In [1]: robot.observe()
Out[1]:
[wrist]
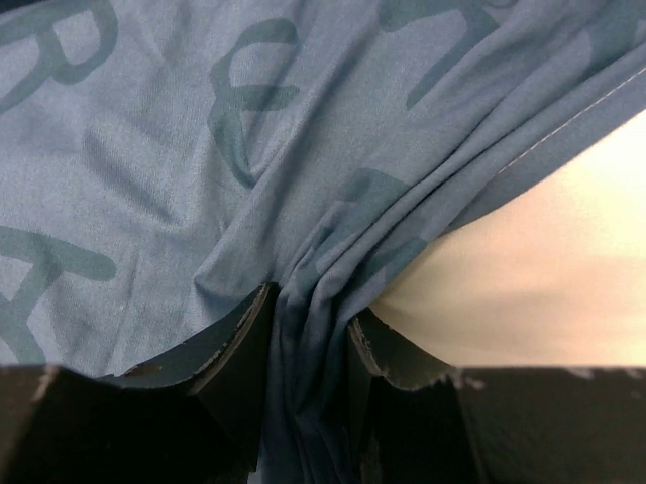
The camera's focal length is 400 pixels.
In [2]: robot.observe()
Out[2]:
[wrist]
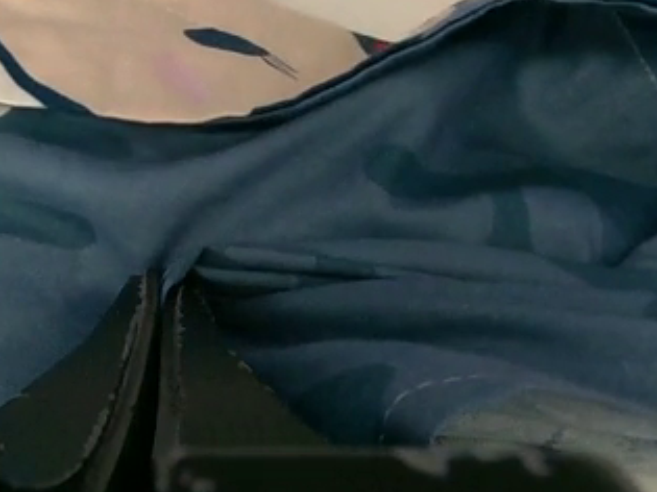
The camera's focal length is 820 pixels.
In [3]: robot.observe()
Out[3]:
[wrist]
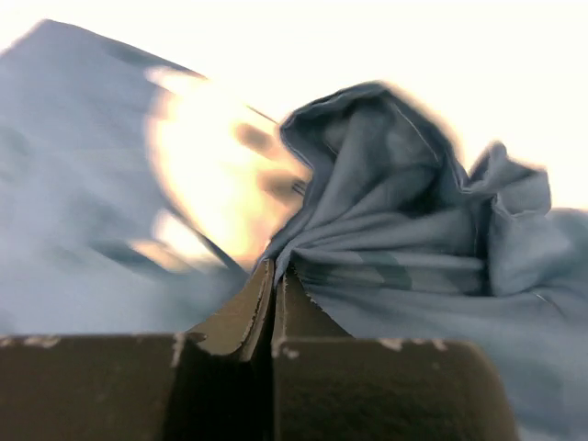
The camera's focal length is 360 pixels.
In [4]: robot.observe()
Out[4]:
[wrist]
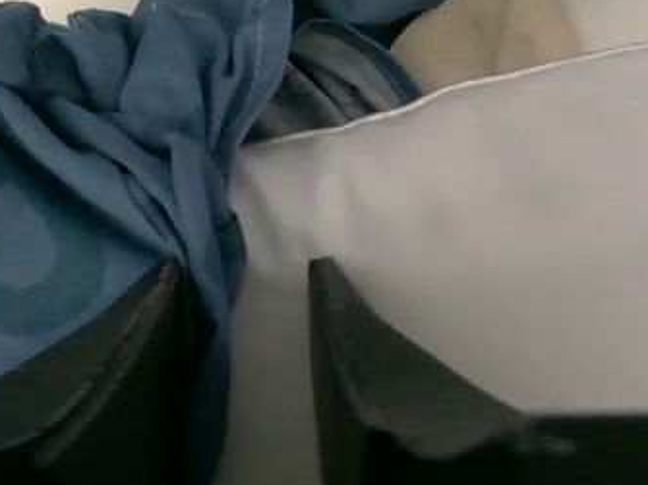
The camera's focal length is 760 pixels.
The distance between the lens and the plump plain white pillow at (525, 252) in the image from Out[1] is 11.8 centimeters.
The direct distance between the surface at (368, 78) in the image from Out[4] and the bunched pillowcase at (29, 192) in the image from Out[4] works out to 10.0 centimeters.
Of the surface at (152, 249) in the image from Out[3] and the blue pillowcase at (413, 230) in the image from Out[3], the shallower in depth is the blue pillowcase at (413, 230) in the image from Out[3].
